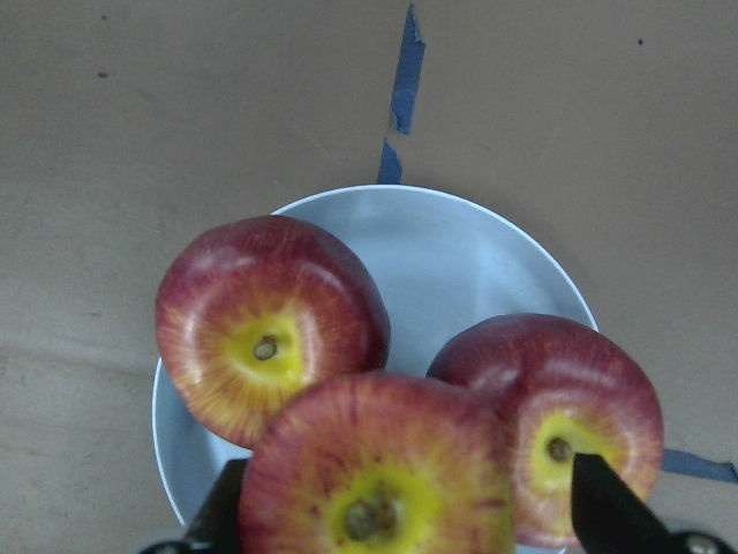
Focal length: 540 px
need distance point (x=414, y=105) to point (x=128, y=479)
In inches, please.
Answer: 7.9 inches
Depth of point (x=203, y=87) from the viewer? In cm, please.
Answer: 22.2 centimeters
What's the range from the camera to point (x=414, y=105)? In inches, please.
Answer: 8.8 inches
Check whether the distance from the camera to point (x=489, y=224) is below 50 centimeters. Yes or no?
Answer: yes
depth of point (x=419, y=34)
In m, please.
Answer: 0.221 meters
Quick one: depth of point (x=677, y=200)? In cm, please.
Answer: 22.4 centimeters
